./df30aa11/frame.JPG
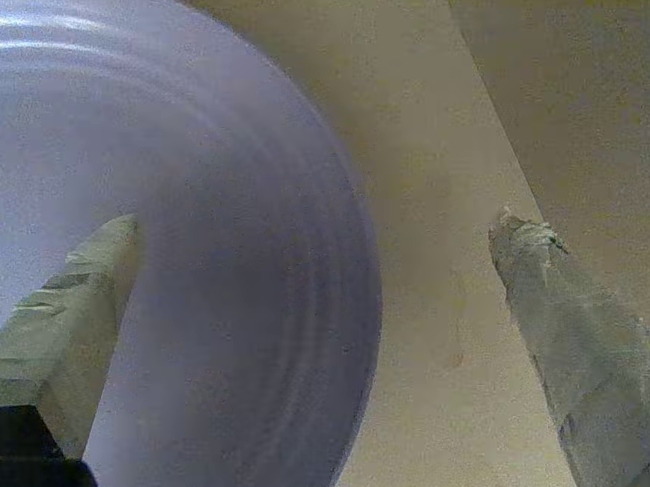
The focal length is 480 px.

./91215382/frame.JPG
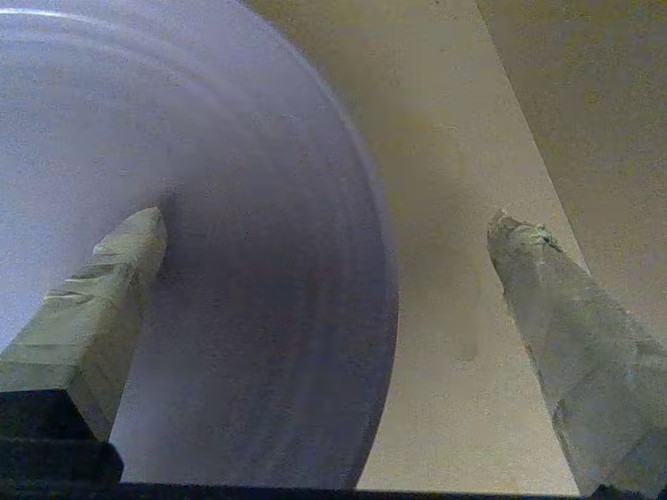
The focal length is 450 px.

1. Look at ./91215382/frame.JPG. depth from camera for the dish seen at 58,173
5.8 in.
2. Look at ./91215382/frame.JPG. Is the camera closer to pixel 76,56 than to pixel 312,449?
Nope.
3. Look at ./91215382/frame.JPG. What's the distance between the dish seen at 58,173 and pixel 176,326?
2.7 in.
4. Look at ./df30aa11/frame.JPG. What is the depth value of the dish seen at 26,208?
6.3 in.
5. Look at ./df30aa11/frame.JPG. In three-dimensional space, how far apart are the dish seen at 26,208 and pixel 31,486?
5.0 in.
